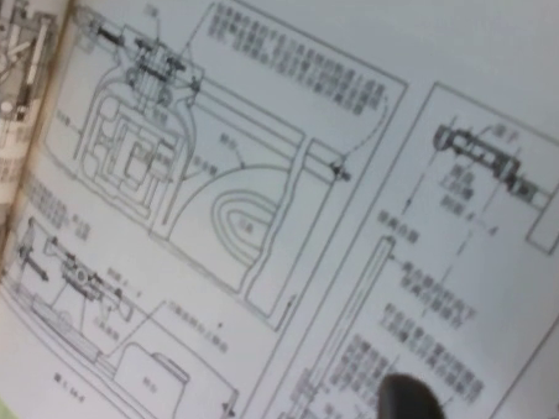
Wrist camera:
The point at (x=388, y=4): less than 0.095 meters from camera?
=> no
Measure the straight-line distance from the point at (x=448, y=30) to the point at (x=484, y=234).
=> approximately 0.04 meters
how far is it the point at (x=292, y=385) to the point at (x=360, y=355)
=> approximately 0.02 meters
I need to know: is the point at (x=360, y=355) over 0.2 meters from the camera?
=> no
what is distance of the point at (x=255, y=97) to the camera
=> approximately 0.18 meters
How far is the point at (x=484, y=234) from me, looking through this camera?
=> approximately 0.15 meters
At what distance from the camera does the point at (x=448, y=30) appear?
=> approximately 0.16 meters
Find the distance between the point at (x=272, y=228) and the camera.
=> approximately 0.18 meters
